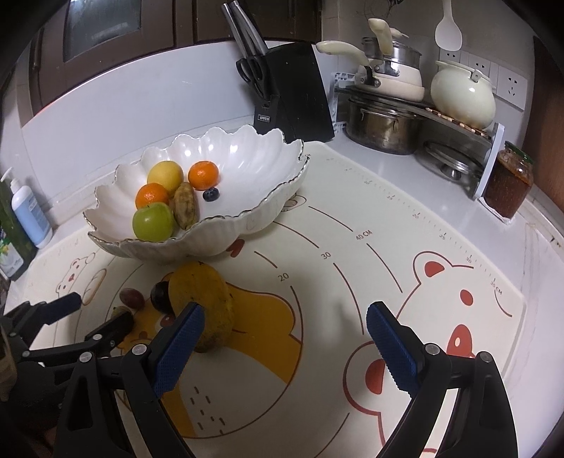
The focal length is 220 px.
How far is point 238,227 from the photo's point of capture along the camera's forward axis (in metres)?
0.168

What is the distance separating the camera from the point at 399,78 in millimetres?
313

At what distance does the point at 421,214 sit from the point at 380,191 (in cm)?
7.3

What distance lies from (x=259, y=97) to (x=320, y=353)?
42.2 centimetres

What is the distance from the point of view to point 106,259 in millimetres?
213

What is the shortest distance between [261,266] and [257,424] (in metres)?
0.141

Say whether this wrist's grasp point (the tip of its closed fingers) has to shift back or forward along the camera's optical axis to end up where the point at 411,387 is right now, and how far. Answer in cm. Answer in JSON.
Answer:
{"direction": "back", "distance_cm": 7.1}

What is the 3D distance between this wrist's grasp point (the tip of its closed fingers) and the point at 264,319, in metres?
0.050

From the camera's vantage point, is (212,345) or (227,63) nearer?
(212,345)

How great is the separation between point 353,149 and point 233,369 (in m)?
0.461

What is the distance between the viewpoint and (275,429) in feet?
0.345

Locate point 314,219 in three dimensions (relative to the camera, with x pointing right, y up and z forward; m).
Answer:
(0.035, 0.027, 0.257)

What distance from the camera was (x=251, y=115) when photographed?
43.4 centimetres

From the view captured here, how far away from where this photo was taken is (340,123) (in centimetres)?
50.8

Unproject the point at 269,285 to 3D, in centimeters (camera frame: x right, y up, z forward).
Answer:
(-1.4, -3.8, 19.1)

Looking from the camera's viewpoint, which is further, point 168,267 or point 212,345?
point 168,267

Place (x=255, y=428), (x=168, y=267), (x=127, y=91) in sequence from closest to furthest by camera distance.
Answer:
(x=255, y=428)
(x=168, y=267)
(x=127, y=91)

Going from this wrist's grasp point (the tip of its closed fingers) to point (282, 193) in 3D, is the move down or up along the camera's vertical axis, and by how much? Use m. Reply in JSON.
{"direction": "up", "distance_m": 0.077}

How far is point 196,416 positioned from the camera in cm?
10.8

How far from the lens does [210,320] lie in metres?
0.136

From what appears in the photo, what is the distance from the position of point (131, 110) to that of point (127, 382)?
1.458ft

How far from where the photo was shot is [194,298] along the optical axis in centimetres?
14.3

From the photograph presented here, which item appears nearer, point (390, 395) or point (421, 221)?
point (390, 395)

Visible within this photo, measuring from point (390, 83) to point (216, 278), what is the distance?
482 millimetres

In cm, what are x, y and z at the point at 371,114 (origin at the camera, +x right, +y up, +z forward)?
(18.7, 27.7, 38.5)

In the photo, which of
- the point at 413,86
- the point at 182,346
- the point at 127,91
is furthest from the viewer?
the point at 413,86

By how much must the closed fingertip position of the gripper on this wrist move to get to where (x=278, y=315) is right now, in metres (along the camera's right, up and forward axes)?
(-0.007, -0.023, 0.041)
